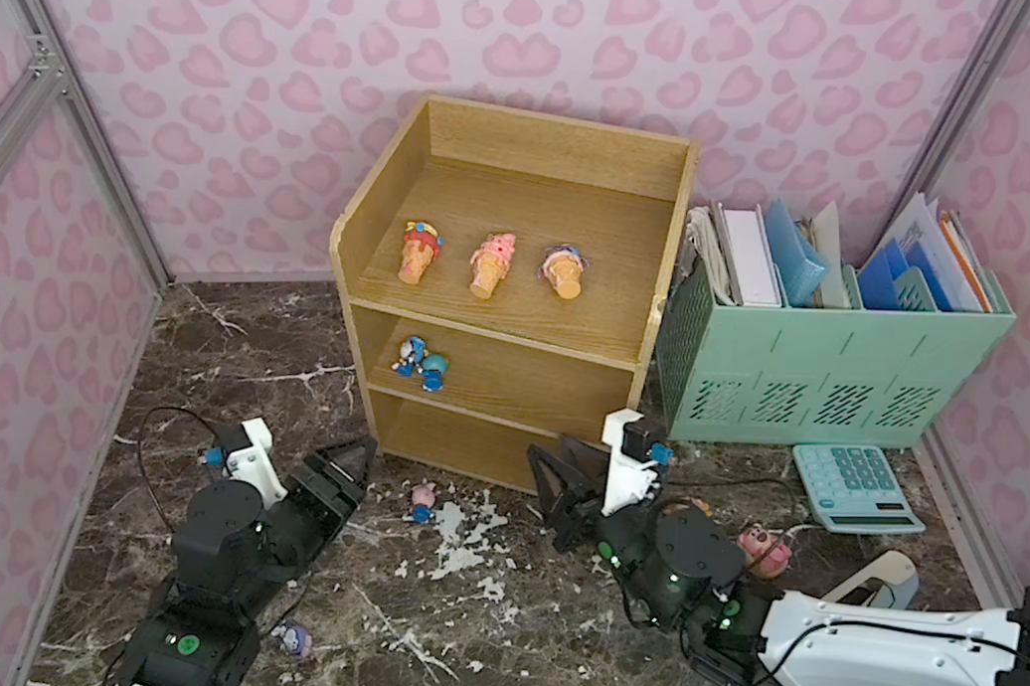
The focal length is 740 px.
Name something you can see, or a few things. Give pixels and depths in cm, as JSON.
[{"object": "blue pink pig figure", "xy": [424, 494], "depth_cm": 95.5}, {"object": "small blue figure toy", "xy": [412, 351], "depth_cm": 88.4}, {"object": "sprinkled ice cream cone toy", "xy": [423, 244], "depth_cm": 77.2}, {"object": "pink ice cream cone toy", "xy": [488, 262], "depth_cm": 75.7}, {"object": "mint green file organizer", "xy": [732, 372], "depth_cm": 90.9}, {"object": "mint green calculator", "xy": [857, 488], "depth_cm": 96.1}]
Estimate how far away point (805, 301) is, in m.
0.903
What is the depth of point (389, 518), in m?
0.963
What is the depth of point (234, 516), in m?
0.570
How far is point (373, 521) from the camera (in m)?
0.957
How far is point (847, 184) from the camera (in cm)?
115.1
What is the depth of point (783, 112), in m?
1.057
